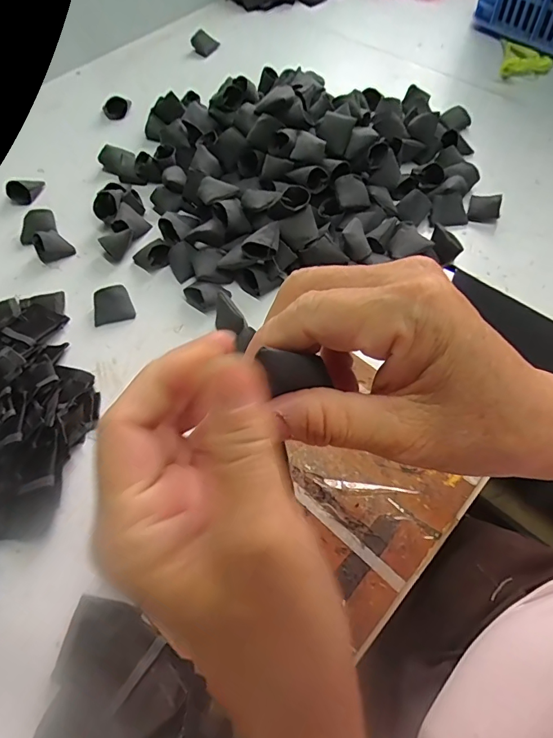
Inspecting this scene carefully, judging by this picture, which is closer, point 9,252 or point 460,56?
point 9,252

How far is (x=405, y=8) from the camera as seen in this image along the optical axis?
77.5 centimetres

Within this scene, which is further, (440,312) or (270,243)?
(270,243)

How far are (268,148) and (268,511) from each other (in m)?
0.498

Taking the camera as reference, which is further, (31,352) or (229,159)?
(229,159)

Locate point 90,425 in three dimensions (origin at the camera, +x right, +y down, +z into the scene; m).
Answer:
(-0.169, 0.051, 0.407)

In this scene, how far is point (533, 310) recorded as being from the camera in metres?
0.446

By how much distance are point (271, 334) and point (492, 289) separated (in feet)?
1.273

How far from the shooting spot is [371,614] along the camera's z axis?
1.028 ft

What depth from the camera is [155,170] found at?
1.888 ft

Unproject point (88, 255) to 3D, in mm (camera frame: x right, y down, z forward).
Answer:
(-221, -133, 525)

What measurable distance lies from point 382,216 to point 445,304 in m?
0.418

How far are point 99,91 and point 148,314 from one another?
0.468m

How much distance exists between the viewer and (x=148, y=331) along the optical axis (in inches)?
18.33

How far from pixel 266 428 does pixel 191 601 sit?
0.050 metres

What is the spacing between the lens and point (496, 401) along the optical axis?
139 mm

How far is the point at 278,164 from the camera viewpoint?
0.507 meters

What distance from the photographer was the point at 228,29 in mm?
785

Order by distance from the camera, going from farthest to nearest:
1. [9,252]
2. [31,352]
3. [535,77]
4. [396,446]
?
[535,77], [9,252], [31,352], [396,446]

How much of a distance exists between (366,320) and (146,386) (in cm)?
7.1

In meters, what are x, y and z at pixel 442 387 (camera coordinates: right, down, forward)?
(0.051, 0.006, 0.138)

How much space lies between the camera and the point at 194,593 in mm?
120

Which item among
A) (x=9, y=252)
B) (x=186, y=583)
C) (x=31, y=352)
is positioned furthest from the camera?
(x=9, y=252)
